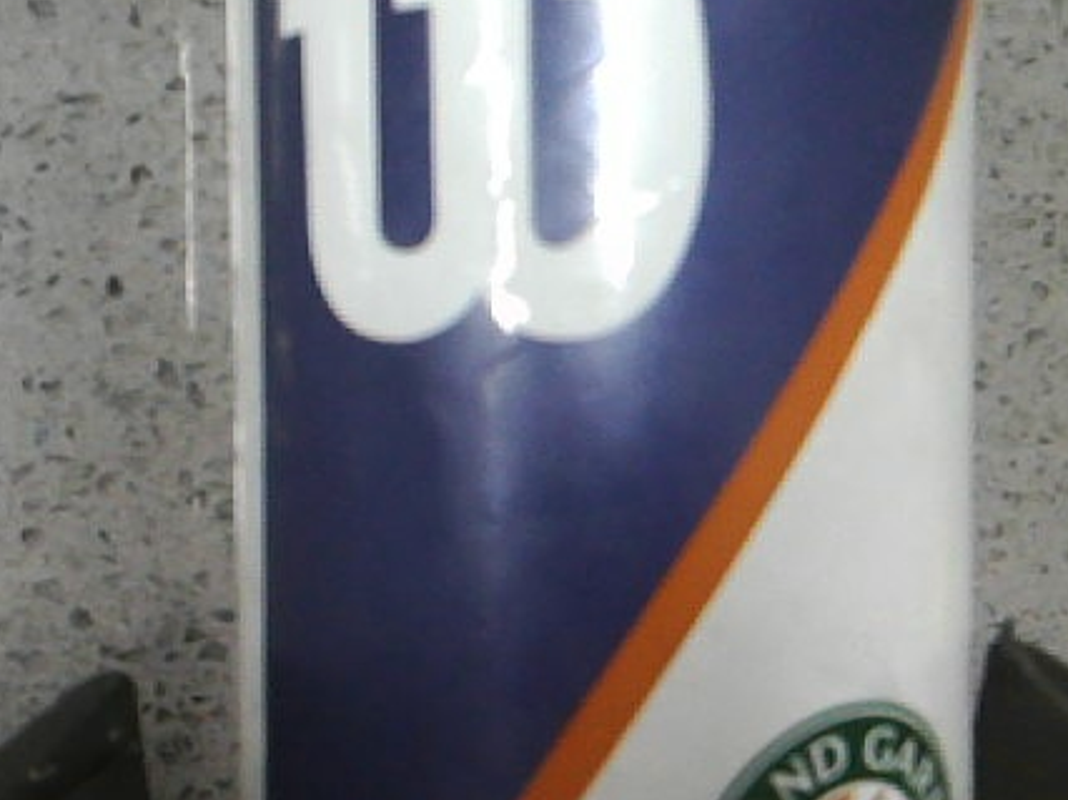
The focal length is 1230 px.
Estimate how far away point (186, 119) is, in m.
0.146
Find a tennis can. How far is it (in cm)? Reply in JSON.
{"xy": [600, 114], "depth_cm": 7.9}
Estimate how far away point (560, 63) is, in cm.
7.8
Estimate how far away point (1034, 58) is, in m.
0.190
